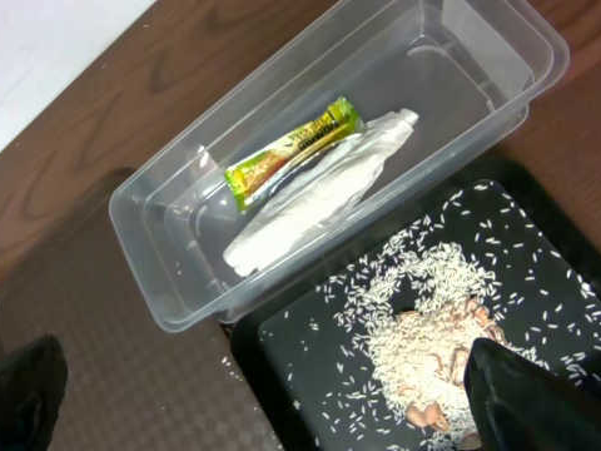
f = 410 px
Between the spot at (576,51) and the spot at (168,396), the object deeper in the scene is the spot at (168,396).
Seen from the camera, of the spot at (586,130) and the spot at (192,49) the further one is the spot at (192,49).
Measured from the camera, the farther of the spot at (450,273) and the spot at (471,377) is the spot at (450,273).
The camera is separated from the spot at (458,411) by 32.5 centimetres.
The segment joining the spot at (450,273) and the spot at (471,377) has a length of 25.3 centimetres.
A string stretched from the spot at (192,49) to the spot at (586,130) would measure 37.1 centimetres.
